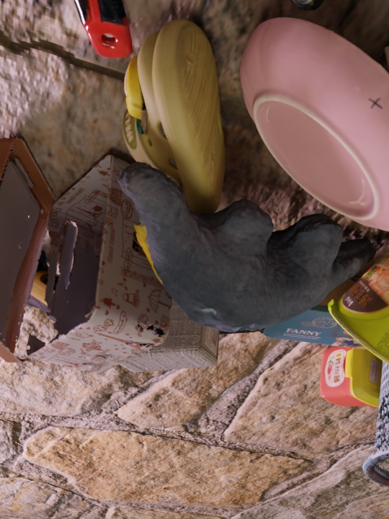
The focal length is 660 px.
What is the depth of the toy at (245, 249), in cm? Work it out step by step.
Edges: (117, 177), (375, 251)
Actual size ≈ 24.5 cm
Size in the image = sqrt((375 - 117)^2 + (251 - 177)^2) = 268 px
Distance from the camera = focal length * actual size / size in the image = 660 * 24.5 / 268 = 60.3 cm
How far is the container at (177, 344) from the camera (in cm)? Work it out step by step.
Edges: (120, 364), (216, 363)
Actual size ≈ 11.9 cm
Size in the image = sqrt((216 - 120)^2 + (364 - 363)^2) = 96 px
Distance from the camera = focal length * actual size / size in the image = 660 * 11.9 / 96 = 81.8 cm
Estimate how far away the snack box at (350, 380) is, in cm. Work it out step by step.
Edges: (320, 376), (380, 376)
Actual size ≈ 8.7 cm
Size in the image = 380 - 320 = 60 px
Distance from the camera = focal length * actual size / size in the image = 660 * 8.7 / 60 = 95.7 cm
